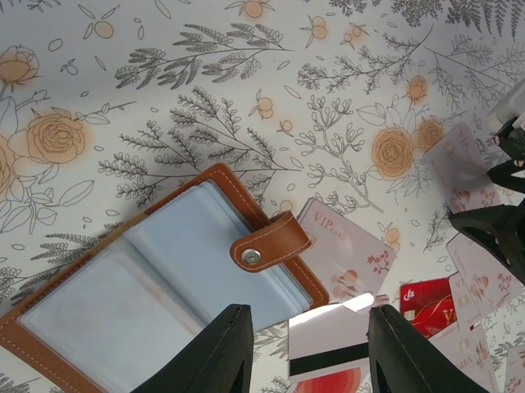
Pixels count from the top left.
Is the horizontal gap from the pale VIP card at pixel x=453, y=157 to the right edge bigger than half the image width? no
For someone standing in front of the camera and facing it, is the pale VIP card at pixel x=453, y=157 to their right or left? left
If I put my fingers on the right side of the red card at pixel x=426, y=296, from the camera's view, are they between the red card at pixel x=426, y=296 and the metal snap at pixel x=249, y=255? no
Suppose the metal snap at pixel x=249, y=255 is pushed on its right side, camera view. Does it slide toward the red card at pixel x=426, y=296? no
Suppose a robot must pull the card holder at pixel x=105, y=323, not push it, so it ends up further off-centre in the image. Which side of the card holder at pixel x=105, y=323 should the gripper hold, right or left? left
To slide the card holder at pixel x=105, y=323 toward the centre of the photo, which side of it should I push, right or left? left
